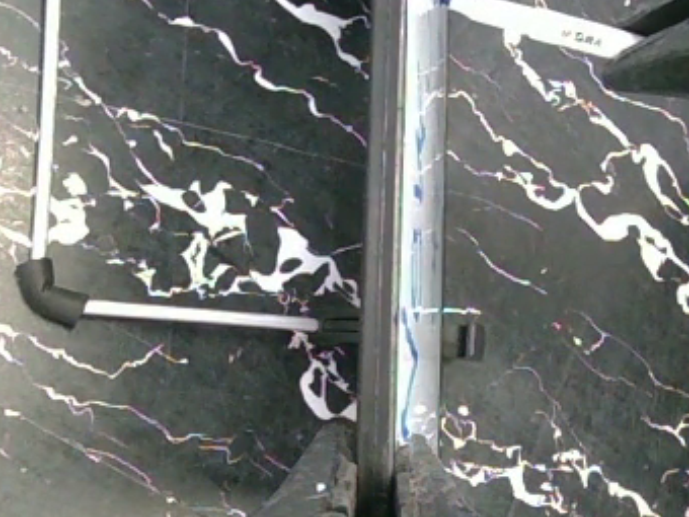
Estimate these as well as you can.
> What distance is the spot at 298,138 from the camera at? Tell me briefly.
The camera is separated from the spot at 298,138 by 34.8 cm.
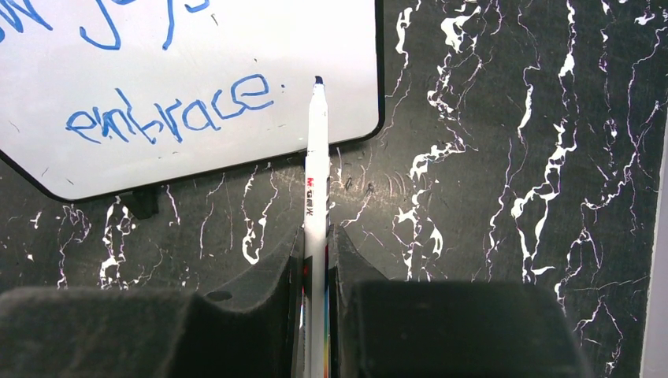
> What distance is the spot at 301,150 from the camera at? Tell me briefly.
The camera is separated from the spot at 301,150 by 30.1 cm.
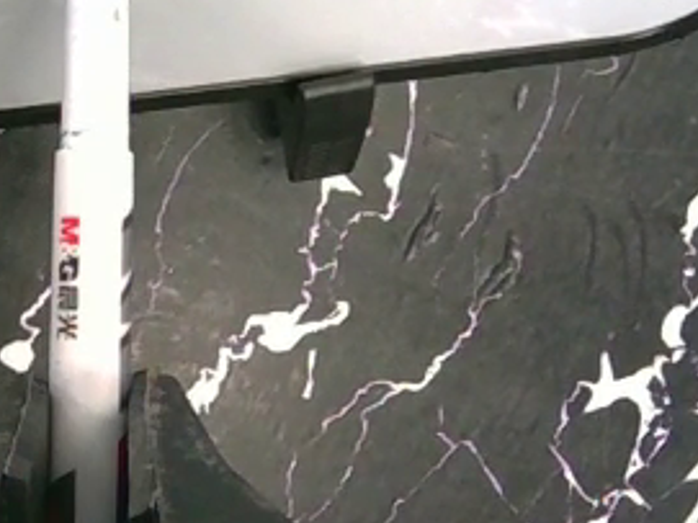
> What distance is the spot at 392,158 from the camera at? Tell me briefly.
The camera is separated from the spot at 392,158 by 23.9 cm.
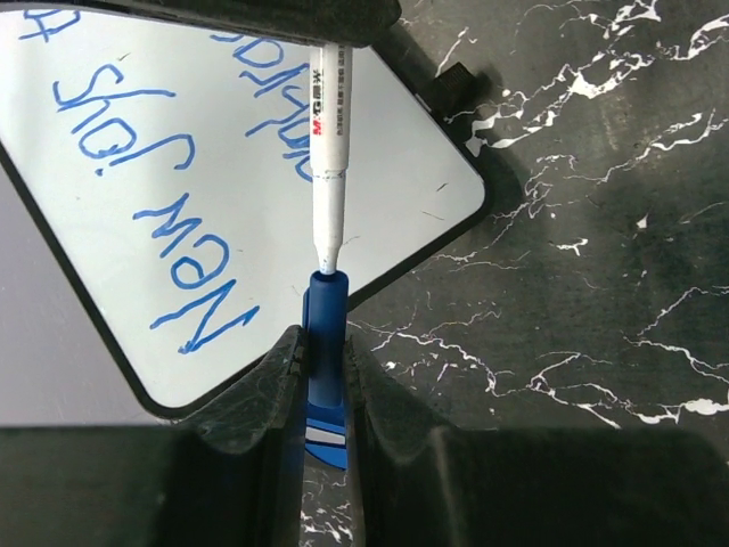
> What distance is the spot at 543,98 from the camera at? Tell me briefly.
The camera is separated from the spot at 543,98 by 26.3 cm.
